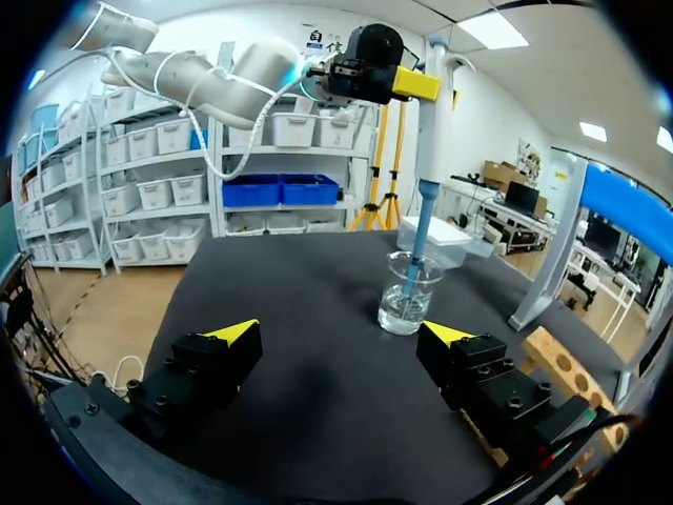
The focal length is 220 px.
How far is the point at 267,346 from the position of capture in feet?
0.691

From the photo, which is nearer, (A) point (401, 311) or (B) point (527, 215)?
(A) point (401, 311)

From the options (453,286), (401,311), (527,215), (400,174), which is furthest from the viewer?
(400,174)

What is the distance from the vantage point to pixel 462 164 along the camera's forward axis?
251.1cm

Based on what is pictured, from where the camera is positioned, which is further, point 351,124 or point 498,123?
point 498,123

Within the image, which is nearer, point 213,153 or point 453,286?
point 453,286

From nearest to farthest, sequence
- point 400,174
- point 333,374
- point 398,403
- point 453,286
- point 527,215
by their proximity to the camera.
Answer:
1. point 398,403
2. point 333,374
3. point 453,286
4. point 527,215
5. point 400,174

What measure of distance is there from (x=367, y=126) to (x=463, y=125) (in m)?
1.499

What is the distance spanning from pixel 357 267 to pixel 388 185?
2.090 metres

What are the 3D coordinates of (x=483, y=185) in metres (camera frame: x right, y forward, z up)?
(1.423, 1.836, 0.603)

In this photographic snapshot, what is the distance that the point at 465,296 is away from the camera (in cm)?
32.1

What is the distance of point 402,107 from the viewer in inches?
62.76

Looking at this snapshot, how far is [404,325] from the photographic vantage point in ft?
0.774

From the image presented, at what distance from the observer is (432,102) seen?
152mm

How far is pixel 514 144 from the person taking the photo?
2677 millimetres

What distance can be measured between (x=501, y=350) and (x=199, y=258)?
0.438 meters

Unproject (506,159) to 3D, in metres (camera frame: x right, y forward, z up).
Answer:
(2.753, 2.729, 1.441)

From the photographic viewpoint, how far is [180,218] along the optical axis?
1605 mm

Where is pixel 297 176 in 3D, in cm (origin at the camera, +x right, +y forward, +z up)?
(-41.0, 197.7, 65.1)

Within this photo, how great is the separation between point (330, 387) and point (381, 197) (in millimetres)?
2292

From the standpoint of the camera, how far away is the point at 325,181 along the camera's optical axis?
6.120 ft

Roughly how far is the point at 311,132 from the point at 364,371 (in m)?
1.483

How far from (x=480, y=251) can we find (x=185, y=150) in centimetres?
174.0
